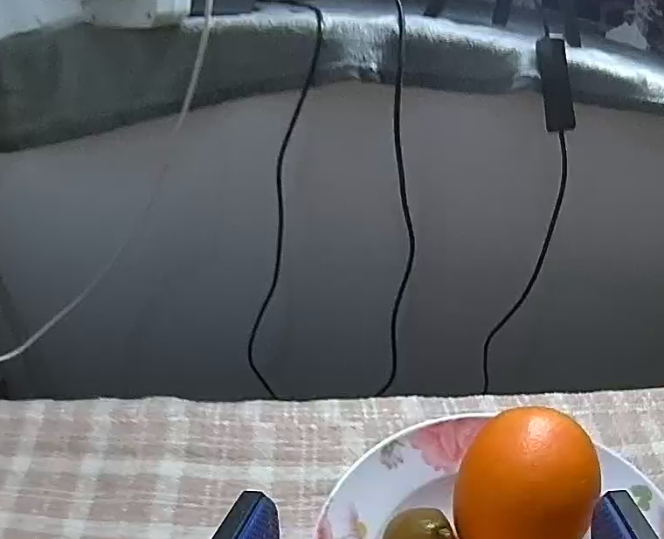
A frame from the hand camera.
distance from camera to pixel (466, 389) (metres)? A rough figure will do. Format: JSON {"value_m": 0.49}
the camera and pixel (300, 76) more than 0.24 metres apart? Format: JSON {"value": true}
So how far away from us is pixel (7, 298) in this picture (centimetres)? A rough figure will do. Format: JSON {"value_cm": 44}
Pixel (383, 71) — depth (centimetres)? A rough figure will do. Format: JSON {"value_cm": 34}
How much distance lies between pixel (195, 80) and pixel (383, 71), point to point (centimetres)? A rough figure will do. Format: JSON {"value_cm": 12}
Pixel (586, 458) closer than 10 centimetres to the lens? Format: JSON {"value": false}
